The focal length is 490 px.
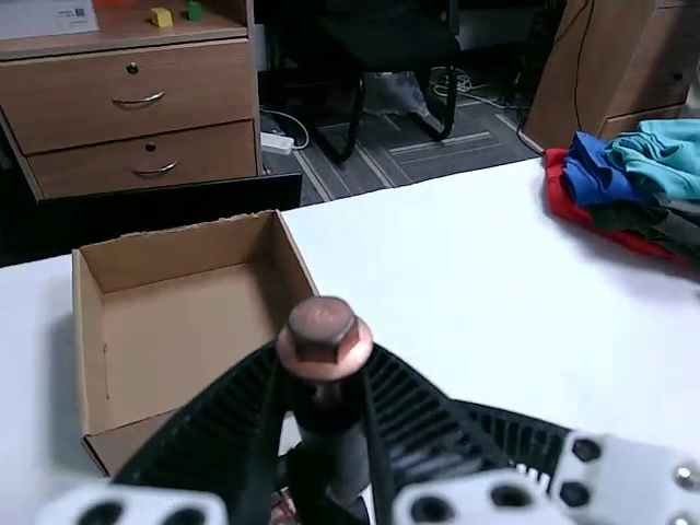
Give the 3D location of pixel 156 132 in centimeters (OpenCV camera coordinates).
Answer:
(-46.1, -30.6, 117.6)

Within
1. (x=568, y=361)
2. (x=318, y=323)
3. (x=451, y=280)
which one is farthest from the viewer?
(x=451, y=280)

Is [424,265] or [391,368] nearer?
[391,368]

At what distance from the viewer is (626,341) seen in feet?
1.322

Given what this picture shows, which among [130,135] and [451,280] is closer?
[451,280]

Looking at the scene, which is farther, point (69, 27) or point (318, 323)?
point (69, 27)

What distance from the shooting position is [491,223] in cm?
50.0

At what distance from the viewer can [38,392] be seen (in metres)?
0.335

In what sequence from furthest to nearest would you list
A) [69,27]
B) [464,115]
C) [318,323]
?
[464,115] → [69,27] → [318,323]

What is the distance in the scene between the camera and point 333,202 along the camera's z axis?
1.653 ft

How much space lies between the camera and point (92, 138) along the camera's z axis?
1.124 meters

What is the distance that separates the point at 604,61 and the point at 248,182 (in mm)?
1414

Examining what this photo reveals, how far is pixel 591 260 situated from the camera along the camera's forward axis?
470 millimetres

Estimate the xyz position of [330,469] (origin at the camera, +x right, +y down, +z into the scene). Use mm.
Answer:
(-6, 58, 138)

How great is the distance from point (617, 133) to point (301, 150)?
123.9cm

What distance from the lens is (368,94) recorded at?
2.256 m

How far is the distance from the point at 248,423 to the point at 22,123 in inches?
47.23

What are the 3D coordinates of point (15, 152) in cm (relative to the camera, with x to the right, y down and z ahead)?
(-73.2, -23.9, 108.0)

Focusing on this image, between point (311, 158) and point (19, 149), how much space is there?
987 millimetres

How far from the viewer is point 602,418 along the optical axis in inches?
13.81

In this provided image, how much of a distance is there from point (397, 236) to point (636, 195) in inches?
8.76

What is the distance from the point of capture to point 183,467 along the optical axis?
84 millimetres

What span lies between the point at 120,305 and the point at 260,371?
31.7 centimetres
